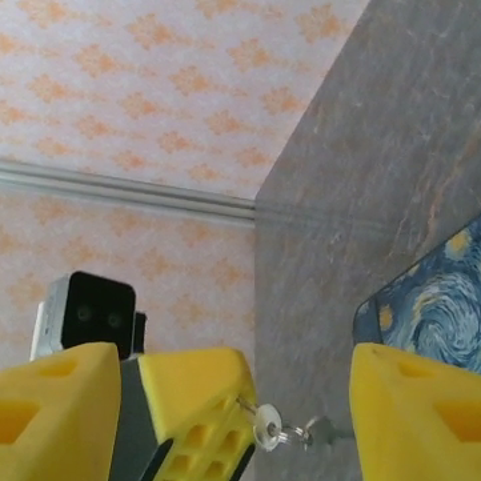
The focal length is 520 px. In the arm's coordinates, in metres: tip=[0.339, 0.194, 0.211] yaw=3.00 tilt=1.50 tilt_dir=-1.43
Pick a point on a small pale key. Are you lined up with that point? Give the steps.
Small pale key: at (271, 427)
Where the gripper would land if lowered vertically: right of the image
Gap right in the image ≈ -0.099 m
Gap up in the image ≈ 0.029 m
Image right, in the arm's axes = (cos(yaw), sin(yaw)) = (cos(3.00), sin(3.00)) = (-0.990, 0.141)
Image up, in the arm's axes = (-sin(yaw), cos(yaw)) = (-0.141, -0.990)
Move = gap right · image right + gap up · image up = -0.099 · (-0.990, 0.141) + 0.029 · (-0.141, -0.990) = (0.094, -0.043) m
New position = tip + move = (0.339, 0.194) + (0.094, -0.043) = (0.433, 0.151) m
Distance to move = √(0.094² + (-0.043)²) = 0.103 m
Lined up (within 0.02 m)? 0.103 ≥ 0.02, so no
